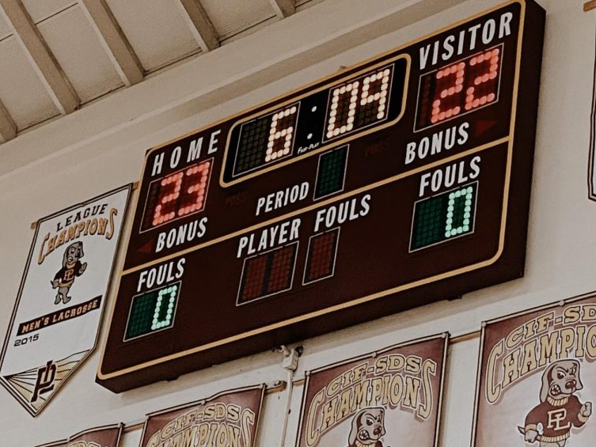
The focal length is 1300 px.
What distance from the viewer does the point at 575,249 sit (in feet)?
18.6

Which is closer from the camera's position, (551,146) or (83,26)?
(551,146)

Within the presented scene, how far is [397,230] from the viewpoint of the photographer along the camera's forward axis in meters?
6.05

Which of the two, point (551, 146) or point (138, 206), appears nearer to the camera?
point (551, 146)

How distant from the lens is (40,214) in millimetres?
8737

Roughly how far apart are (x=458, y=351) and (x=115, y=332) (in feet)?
6.89

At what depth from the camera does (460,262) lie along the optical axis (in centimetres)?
568

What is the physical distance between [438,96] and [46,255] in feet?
10.4

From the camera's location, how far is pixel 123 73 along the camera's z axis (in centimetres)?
866

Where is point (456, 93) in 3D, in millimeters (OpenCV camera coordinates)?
(770, -632, 6324)

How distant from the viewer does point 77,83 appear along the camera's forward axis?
29.6ft

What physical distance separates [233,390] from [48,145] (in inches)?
120

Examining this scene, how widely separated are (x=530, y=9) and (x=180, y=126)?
2.65 m

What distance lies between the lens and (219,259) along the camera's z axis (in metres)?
6.80

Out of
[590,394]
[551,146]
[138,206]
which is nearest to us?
[590,394]

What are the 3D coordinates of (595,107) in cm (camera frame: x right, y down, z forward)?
(137, -53, 597)

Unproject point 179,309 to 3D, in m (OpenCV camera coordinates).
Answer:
(-0.62, 0.45, 6.77)

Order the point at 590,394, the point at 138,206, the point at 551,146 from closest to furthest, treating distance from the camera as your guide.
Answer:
the point at 590,394
the point at 551,146
the point at 138,206

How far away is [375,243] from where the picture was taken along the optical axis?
20.0 feet

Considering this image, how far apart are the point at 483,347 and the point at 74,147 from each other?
12.5 feet

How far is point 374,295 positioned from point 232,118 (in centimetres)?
190

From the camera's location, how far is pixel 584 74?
6.22m

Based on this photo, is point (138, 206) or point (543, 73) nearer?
point (543, 73)
